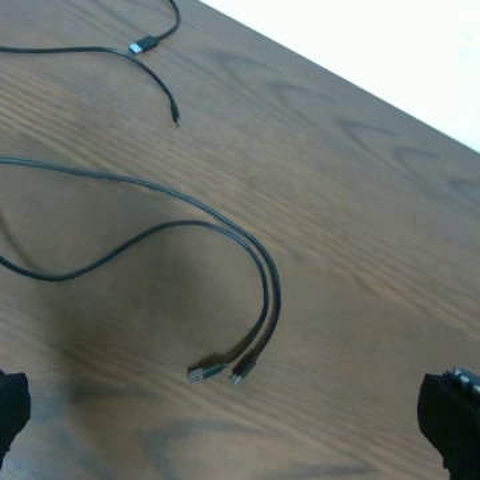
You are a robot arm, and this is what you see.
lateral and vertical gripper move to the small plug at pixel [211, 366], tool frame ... left: 0.014 meters, then down: 0.195 meters
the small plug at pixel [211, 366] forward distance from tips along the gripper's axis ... 0.223 meters
